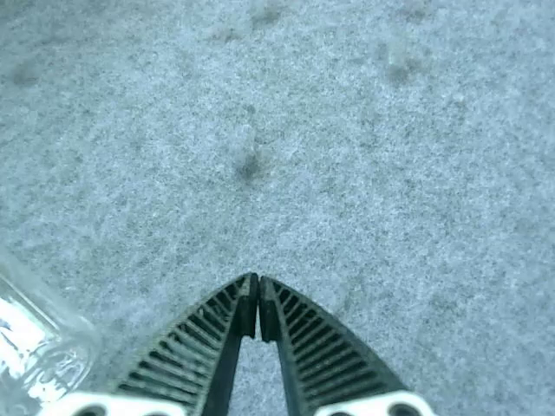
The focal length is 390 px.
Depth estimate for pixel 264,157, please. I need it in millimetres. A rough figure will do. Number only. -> 193
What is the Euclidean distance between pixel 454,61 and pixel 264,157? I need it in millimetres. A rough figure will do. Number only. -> 117
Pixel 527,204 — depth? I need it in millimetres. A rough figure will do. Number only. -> 172
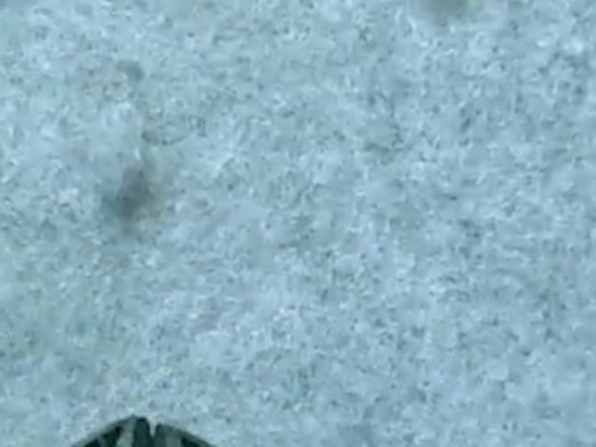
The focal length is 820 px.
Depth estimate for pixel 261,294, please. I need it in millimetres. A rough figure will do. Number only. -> 177
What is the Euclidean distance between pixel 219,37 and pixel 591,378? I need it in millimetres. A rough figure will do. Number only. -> 119
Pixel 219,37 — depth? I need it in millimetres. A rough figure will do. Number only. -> 214
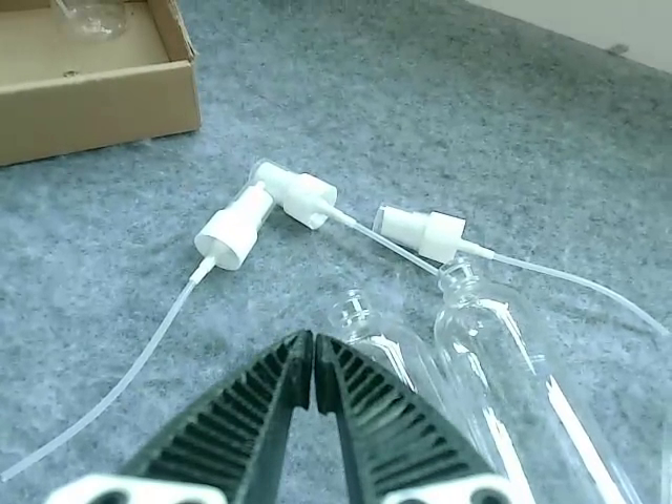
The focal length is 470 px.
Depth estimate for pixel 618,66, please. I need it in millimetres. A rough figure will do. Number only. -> 359
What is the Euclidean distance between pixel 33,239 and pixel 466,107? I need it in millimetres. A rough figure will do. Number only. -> 254
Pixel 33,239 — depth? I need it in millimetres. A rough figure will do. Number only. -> 210
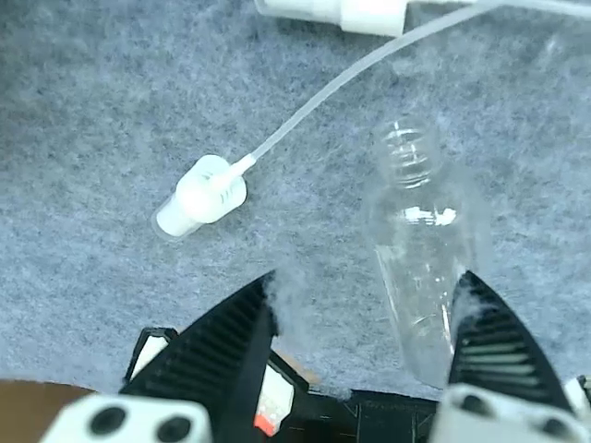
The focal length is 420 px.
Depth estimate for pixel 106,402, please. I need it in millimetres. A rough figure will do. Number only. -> 77
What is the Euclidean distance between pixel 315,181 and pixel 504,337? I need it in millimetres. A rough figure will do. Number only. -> 92
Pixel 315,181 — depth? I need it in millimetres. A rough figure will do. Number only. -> 164
